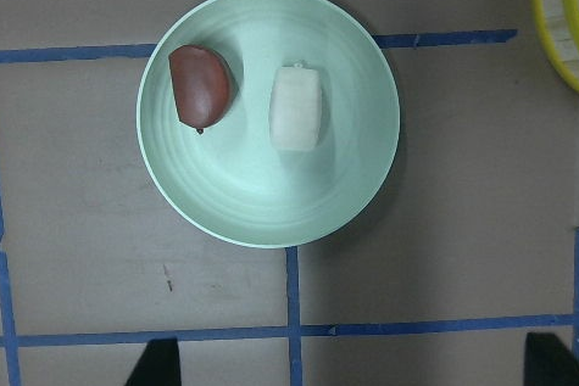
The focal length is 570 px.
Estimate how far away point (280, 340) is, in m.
0.48
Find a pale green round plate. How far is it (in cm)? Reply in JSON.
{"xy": [254, 195], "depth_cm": 45.9}
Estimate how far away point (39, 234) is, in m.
0.47
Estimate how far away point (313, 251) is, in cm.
47.2
